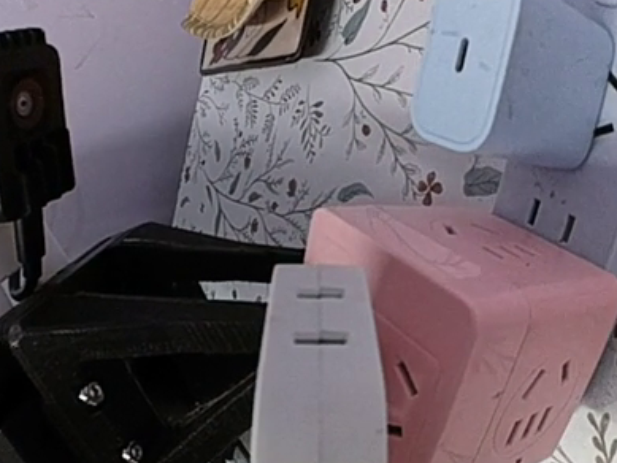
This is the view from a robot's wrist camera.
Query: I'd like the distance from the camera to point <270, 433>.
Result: 6.0 cm or so.
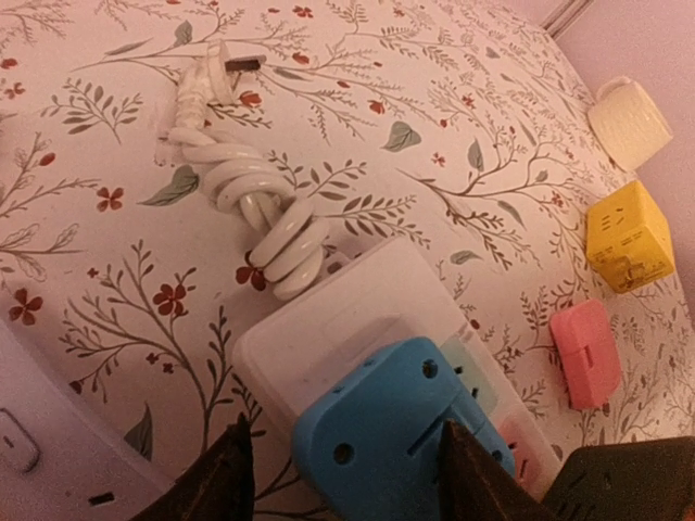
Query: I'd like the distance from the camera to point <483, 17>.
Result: 38.2 cm or so.
